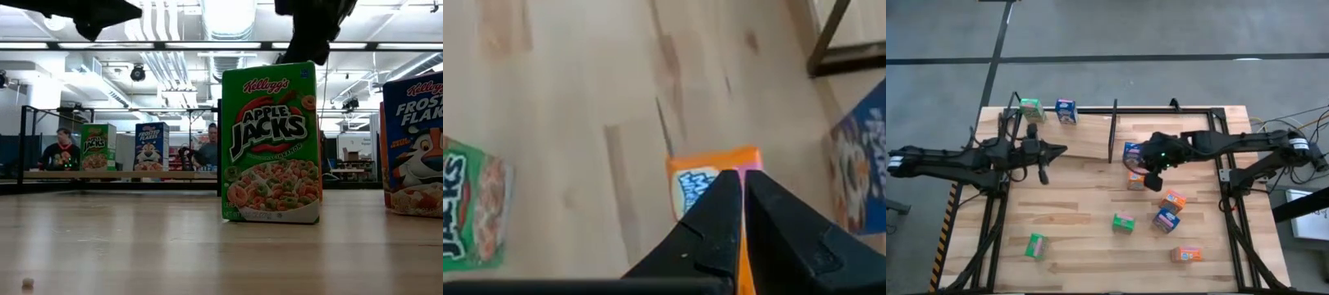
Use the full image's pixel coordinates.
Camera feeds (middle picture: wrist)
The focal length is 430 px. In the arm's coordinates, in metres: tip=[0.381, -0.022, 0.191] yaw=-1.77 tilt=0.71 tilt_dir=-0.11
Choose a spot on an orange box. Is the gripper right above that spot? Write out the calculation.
Orange box: pixel (688, 183)
Where the gripper would land: (746, 245)
Gap right in the image ≈ -0.025 m
Gap up in the image ≈ 0.017 m
Image right, in the arm's axes = (cos(yaw), sin(yaw)) = (cos(-1.77), sin(-1.77)) = (-0.198, -0.980)
Image up, in the arm's axes = (-sin(yaw), cos(yaw)) = (0.980, -0.198)
Move = gap right · image right + gap up · image up = -0.025 · (-0.198, -0.980) + 0.017 · (0.980, -0.198) = (0.022, 0.021) m
Target = tip + move = (0.381, -0.022) + (0.022, 0.021) = (0.403, -0.001) m
Distance to move = √(0.022² + 0.021²) = 0.030 m
Lined up (within 0.02 m)? 0.030 ≥ 0.02, so no
